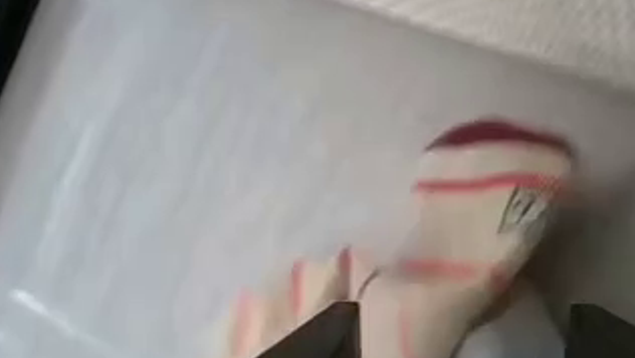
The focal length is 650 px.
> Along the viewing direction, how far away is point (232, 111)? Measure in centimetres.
It's 22.6 centimetres away.
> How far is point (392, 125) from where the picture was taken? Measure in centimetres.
Maybe 19.5 centimetres.
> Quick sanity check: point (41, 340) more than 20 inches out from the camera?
No.
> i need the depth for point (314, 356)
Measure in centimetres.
Roughly 8.1 centimetres from the viewpoint.
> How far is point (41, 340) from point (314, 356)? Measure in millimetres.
The distance is about 197 millimetres.
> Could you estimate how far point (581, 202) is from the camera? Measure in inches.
I'd estimate 6.4 inches.
